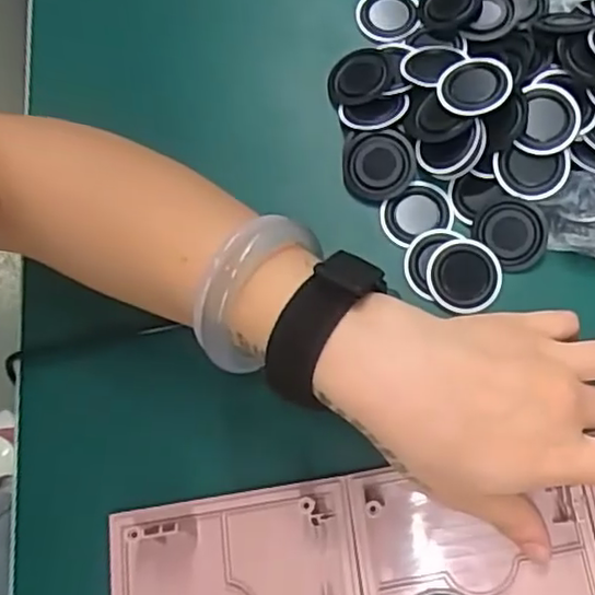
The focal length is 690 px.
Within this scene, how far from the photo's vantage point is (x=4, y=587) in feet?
1.489

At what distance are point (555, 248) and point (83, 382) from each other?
24.9 cm

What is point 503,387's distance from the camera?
257 millimetres

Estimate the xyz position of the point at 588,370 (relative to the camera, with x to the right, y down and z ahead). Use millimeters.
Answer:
(127, 32, 284)

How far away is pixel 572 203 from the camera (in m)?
0.333

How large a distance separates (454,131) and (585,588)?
22.8 centimetres

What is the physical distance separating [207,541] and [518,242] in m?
0.208

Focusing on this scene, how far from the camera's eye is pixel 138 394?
369 mm

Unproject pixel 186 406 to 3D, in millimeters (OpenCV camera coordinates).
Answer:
(-52, 54, 367)

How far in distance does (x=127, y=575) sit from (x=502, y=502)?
0.171 meters

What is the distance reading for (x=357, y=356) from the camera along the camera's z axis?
256mm

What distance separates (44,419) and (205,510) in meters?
0.098

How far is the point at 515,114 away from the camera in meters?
0.341

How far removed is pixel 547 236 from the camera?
1.121ft

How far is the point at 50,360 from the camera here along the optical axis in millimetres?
371

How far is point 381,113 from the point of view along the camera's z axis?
14.82 inches

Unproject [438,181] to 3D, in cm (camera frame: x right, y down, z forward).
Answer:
(7.7, -6.3, 36.3)

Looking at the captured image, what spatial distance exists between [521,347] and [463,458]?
0.052 metres
